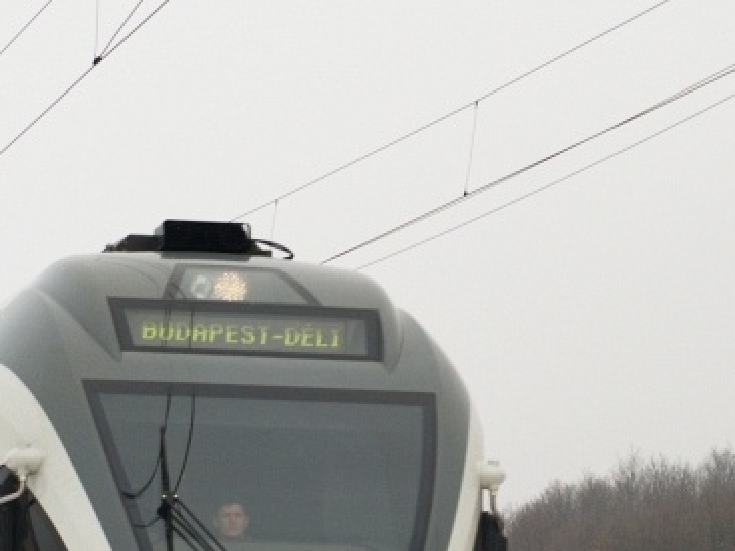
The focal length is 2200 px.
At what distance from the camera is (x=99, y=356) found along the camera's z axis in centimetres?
1106

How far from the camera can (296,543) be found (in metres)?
10.7

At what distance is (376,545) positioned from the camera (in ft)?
35.6

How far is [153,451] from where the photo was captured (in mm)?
10776

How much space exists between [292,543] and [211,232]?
109 inches

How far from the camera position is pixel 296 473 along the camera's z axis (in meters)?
10.9

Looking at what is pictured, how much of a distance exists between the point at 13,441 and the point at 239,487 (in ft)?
3.86

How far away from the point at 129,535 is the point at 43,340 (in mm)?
1217

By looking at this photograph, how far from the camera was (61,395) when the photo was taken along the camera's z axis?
10870 millimetres

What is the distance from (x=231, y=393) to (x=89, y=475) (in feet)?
2.90

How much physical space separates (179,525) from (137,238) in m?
2.79

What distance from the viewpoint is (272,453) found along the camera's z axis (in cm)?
1091

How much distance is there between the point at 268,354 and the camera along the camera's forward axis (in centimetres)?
1135

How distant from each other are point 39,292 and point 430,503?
235cm

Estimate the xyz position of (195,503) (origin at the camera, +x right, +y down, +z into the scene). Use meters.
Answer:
(-0.83, 1.11, 10.66)

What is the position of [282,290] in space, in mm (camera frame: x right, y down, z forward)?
(-454, 81, 11742)

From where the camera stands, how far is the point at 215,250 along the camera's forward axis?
12.9 metres

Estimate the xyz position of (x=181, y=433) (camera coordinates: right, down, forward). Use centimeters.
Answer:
(-92, 78, 1086)
